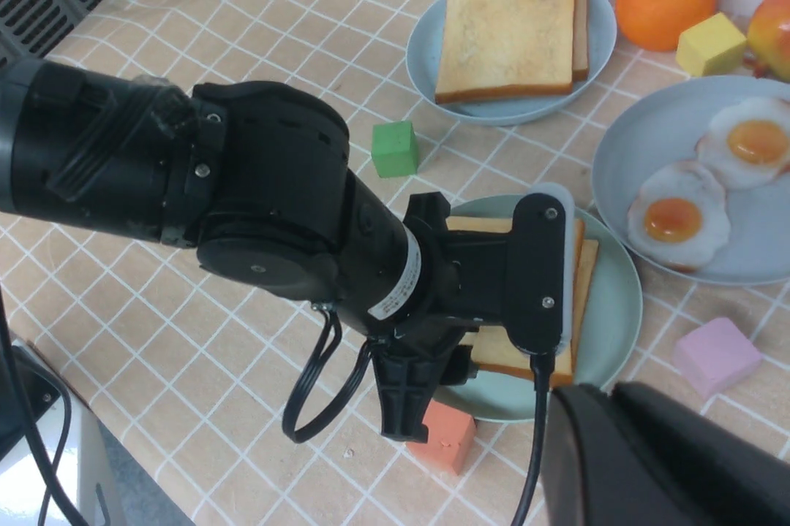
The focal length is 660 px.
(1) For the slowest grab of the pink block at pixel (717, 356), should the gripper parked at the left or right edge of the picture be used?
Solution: left
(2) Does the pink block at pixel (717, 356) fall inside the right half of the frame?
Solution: yes
